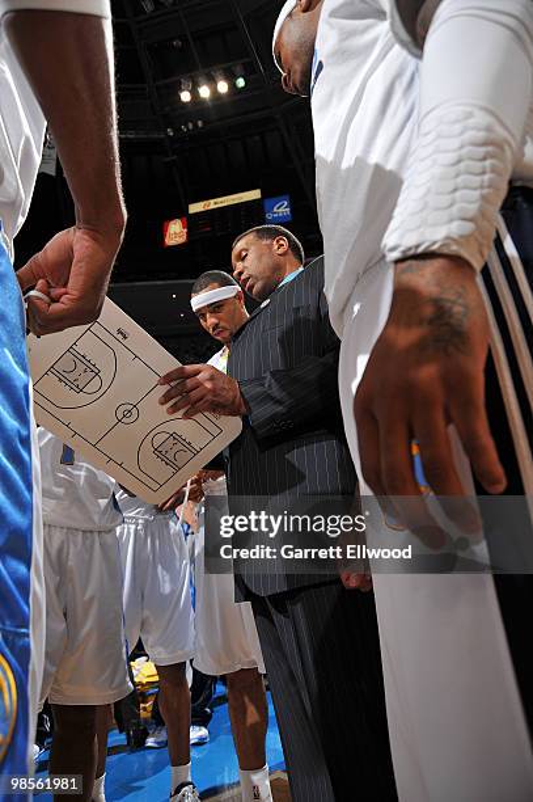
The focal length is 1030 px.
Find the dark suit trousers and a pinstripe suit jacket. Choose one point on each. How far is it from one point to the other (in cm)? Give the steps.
Dark suit trousers: pixel (326, 691), depth ≈ 230.6 cm
Pinstripe suit jacket: pixel (288, 410), depth ≈ 246.9 cm
Difference in the image plane ≈ 63.0 cm
Depth difference = 246.9 − 230.6 = 16.3 cm
Total distance = √(difference in the image plane² + depth difference²) = √(63.0² + 16.3²) = 65.1 cm
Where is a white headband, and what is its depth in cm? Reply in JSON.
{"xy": [214, 296], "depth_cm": 392.3}
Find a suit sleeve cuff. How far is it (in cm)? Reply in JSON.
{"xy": [263, 410], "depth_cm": 248.4}
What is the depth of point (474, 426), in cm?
137.6
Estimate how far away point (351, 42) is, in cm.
172.5
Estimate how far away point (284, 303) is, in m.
2.64
